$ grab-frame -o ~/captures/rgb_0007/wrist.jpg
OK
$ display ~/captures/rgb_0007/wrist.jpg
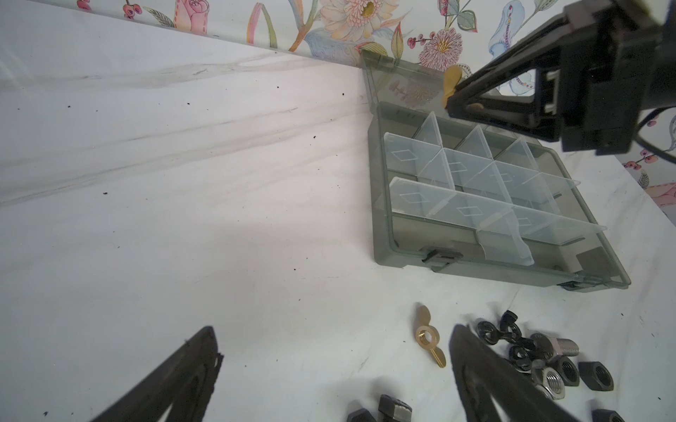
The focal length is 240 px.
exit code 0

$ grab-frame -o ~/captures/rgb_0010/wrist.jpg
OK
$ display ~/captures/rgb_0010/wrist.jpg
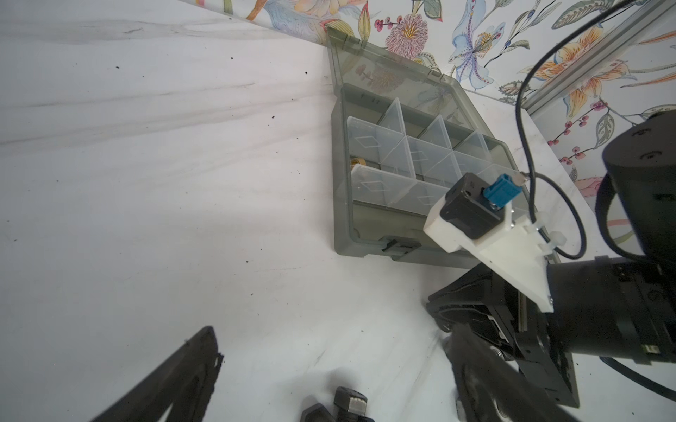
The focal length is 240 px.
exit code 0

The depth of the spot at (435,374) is 22 centimeters.
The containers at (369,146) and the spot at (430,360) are 22 centimeters apart.
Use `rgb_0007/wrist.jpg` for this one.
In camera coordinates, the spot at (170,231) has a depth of 21 centimeters.
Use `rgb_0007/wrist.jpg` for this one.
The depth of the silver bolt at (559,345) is 24 centimeters.
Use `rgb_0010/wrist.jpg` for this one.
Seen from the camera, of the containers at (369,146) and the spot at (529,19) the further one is the spot at (529,19).
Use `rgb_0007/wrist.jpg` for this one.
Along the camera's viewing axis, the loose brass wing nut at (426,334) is 22 centimeters out.
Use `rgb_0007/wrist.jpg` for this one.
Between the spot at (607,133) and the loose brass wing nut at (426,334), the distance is 19 centimeters.
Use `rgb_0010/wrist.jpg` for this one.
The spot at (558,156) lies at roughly 62 centimeters from the camera.
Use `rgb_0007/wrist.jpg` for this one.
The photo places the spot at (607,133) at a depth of 13 centimeters.
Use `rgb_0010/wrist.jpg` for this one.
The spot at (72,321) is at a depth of 15 centimeters.
